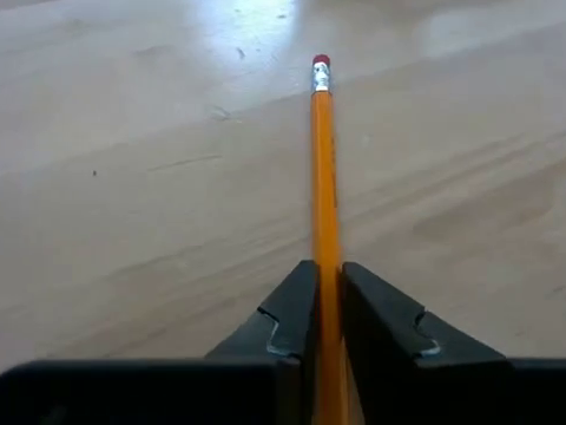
What is the distance between the camera and pixel (179, 200)?
(1) 4.8 inches
(2) 9.5 inches
Answer: (1) 4.8 inches
What is the distance between the camera and pixel (443, 279)?
(1) 4.3 inches
(2) 2.2 inches
(3) 8.6 inches
Answer: (1) 4.3 inches
What is the distance between the camera and pixel (360, 302)?
(1) 2.1 inches
(2) 3.2 inches
Answer: (2) 3.2 inches
What is the distance between the camera and pixel (146, 108)?
(1) 11.4 inches
(2) 5.4 inches
Answer: (2) 5.4 inches
What is the distance between the camera and pixel (133, 46)?
(1) 27.0 inches
(2) 6.0 inches
(3) 12.7 inches
Answer: (2) 6.0 inches
What is the distance between the camera and pixel (243, 142)?
(1) 5.2 inches
(2) 8.2 inches
Answer: (1) 5.2 inches
Let me check the distance from pixel (243, 142) to pixel (133, 46).
(1) 2.5 inches
(2) 4.9 inches
Answer: (1) 2.5 inches
